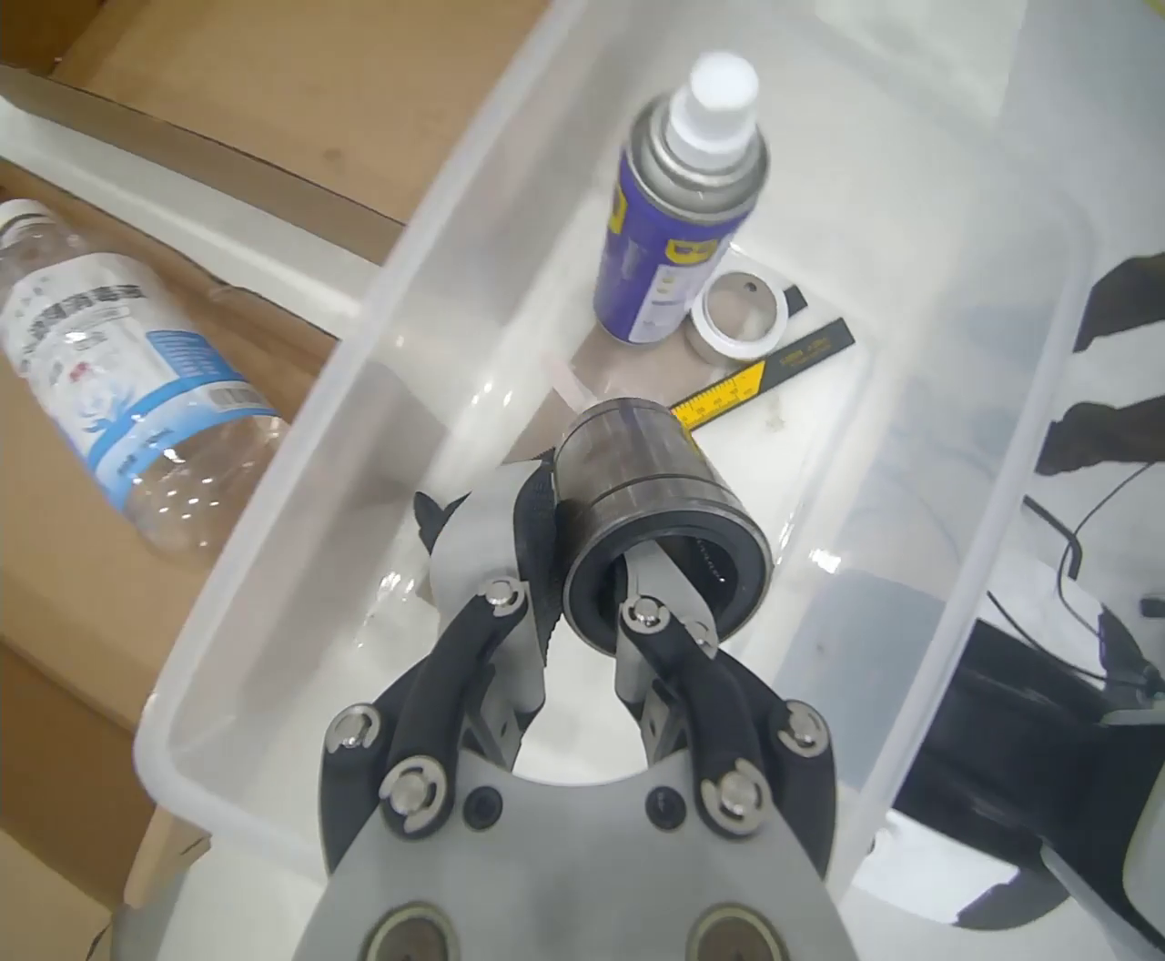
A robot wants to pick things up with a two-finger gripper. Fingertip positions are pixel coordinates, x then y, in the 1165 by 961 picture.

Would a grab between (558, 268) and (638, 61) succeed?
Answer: No

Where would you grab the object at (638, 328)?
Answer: [[552, 166], [815, 219]]

